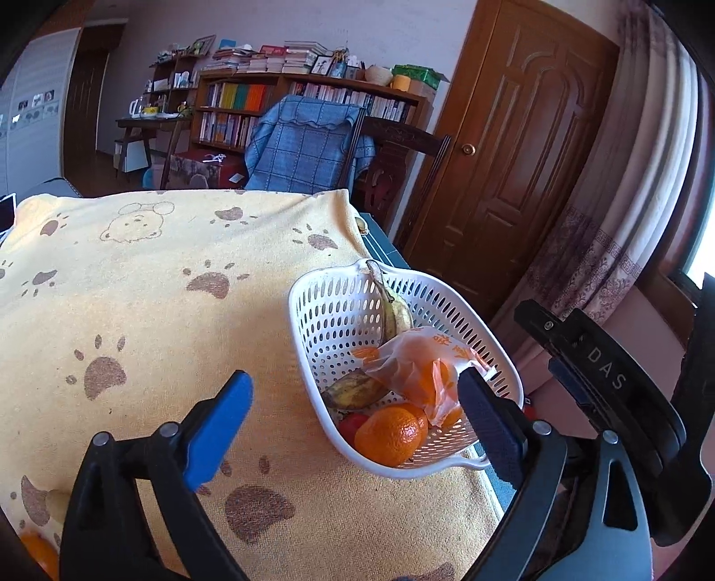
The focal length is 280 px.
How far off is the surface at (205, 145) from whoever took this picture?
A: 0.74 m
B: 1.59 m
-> B
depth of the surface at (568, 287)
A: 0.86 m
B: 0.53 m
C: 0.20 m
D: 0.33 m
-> A
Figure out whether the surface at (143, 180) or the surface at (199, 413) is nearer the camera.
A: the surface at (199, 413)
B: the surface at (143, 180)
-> A
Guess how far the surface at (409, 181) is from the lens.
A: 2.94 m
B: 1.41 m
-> B
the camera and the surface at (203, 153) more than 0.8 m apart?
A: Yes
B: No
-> A
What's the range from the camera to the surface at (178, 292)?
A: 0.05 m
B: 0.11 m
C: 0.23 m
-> C
